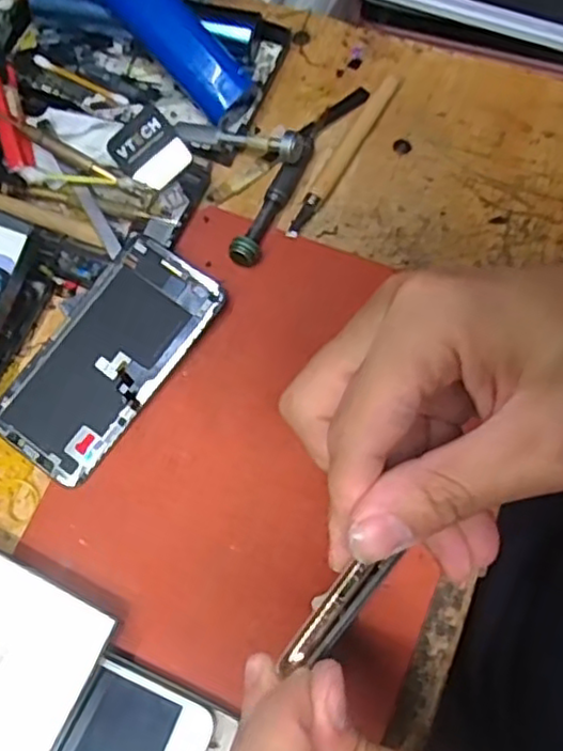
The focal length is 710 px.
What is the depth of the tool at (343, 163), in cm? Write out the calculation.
Edges: (394, 76), (289, 237)
Physical size parallel to the image plane ≈ 11.9 cm
Size in the image = √((394 − 289)² + (237 − 76)²) = 192 px
Depth = focal length × physical size / size in the image = 710 × 11.9 / 192 = 44.0 cm
